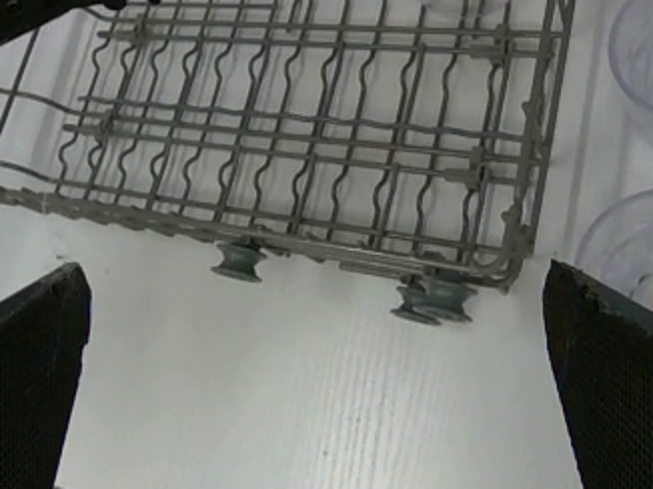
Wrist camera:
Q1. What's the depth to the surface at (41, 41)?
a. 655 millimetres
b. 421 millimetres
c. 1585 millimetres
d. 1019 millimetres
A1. a

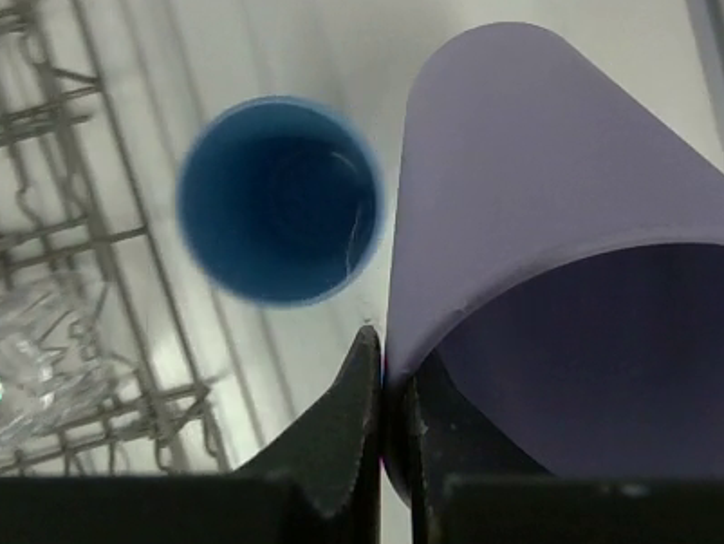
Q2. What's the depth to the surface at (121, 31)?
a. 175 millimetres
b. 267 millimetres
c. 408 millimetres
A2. c

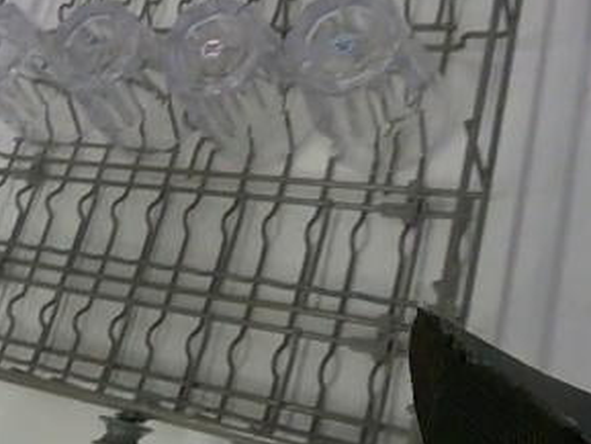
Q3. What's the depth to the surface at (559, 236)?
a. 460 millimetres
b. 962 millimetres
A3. a

